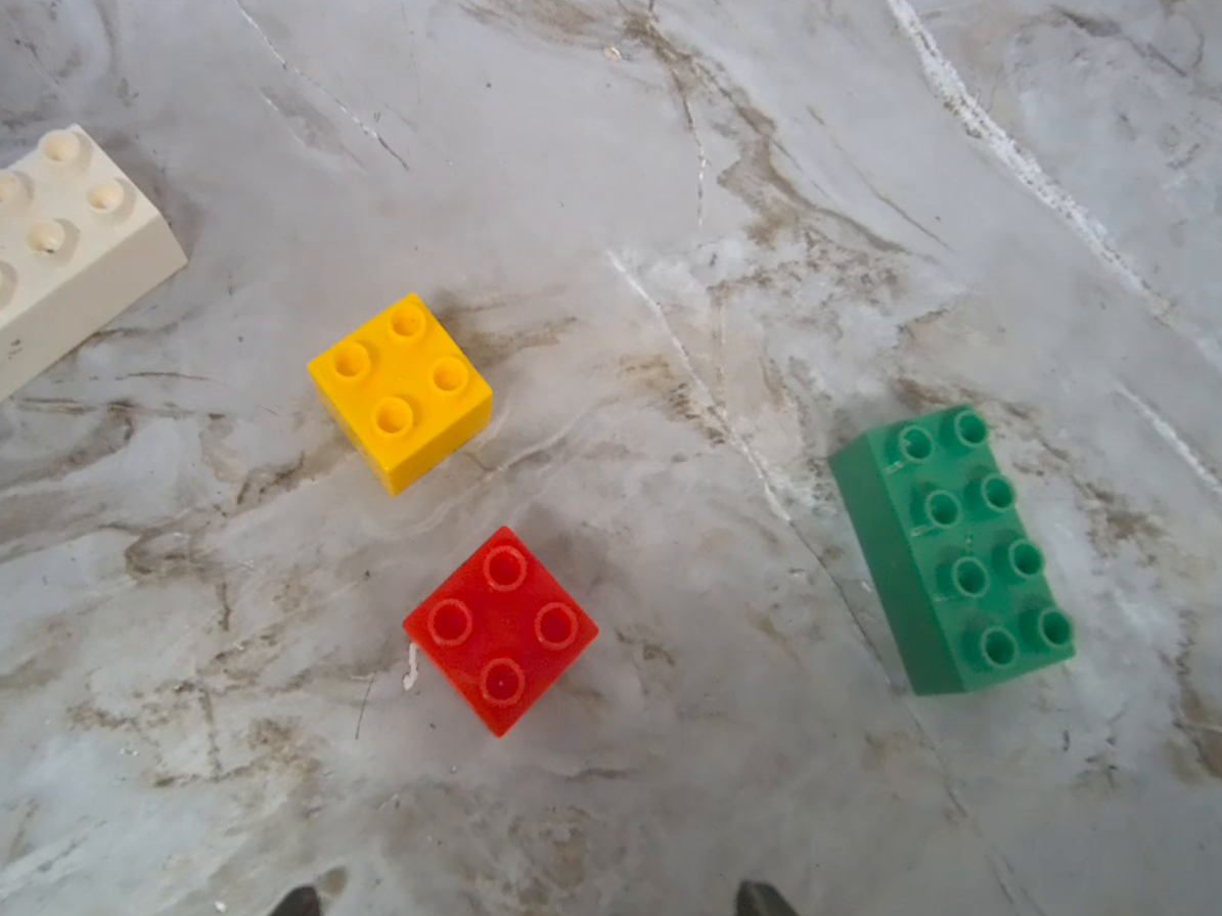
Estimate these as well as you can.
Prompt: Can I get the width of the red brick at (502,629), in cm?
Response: About 3.1 cm, judging by the image.

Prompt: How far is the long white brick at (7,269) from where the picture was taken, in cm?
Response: Depth: 15.5 cm.

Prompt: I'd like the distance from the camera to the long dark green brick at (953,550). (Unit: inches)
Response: Somewhere near 6.6 in.

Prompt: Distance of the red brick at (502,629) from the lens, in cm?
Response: The depth is 15.1 cm.

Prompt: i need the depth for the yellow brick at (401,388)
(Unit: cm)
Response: Around 16.2 cm.

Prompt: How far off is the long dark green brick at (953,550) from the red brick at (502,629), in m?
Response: Roughly 0.112 m.

